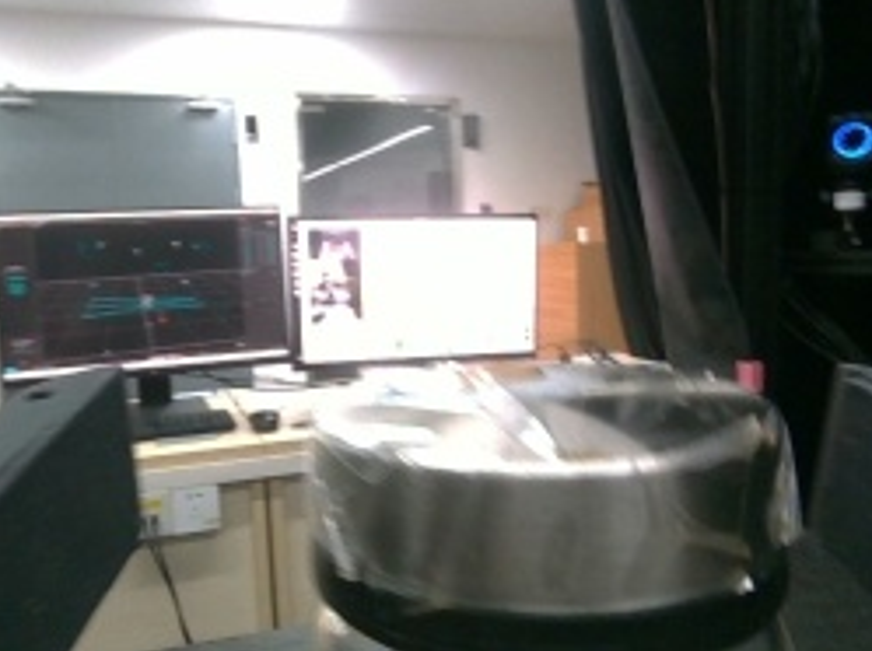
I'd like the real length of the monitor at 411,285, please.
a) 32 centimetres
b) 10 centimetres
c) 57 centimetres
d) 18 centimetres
c)
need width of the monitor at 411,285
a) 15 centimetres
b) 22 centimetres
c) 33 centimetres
c)
